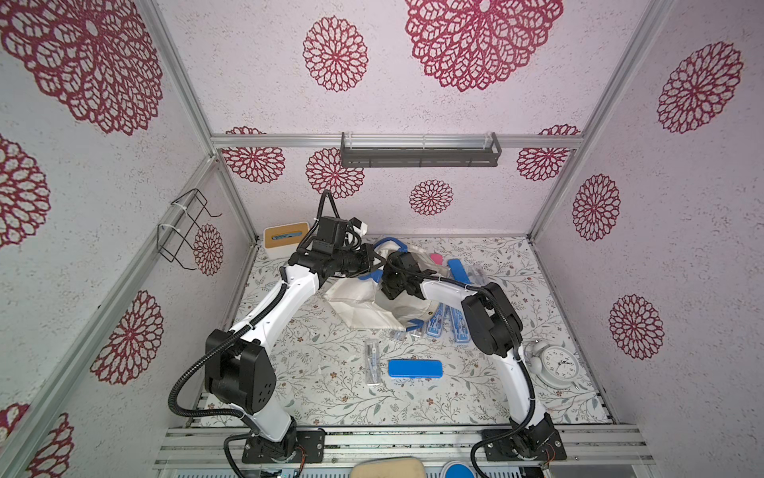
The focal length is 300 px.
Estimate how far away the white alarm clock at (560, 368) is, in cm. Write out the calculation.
Opposite edges: (556, 388), (563, 347)
Real size ≈ 12.1 cm
Size in the image = √((563 - 556)² + (388 - 347)²) = 42 px
Distance from the camera = focal length · real size / size in the image = 300 · 12.1 / 42 = 86.4 cm
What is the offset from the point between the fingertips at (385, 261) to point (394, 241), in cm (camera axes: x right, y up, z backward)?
2.9, 5.8, -4.9
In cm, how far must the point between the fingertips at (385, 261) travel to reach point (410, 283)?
9.2
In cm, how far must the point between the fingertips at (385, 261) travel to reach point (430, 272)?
12.7
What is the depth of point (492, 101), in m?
0.88
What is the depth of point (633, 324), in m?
0.80
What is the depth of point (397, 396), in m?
0.84
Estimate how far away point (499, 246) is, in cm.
121.4
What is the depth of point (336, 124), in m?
0.93
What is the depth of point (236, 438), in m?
0.64
